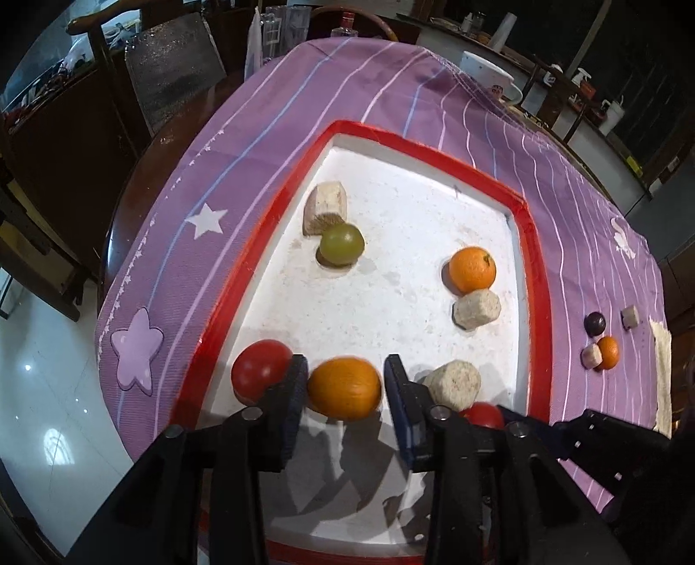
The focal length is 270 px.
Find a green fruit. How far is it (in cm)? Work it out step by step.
Position in the image: (341, 246)
Opposite edges: (321, 255), (361, 235)
Span in pixels = sqrt((361 - 321)**2 + (255 - 235)**2) = 45 px
Physical span ~ 2.7 cm
Distance from the camera = focal length * physical span / span in pixels = 270 * 2.7 / 45 = 16.2 cm
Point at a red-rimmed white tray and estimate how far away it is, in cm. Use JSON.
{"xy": [346, 497], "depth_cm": 11.4}
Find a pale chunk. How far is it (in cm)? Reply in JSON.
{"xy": [326, 204], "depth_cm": 15.9}
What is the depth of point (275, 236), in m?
0.164
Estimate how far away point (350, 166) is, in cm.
21.5
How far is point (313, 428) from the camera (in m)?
0.128
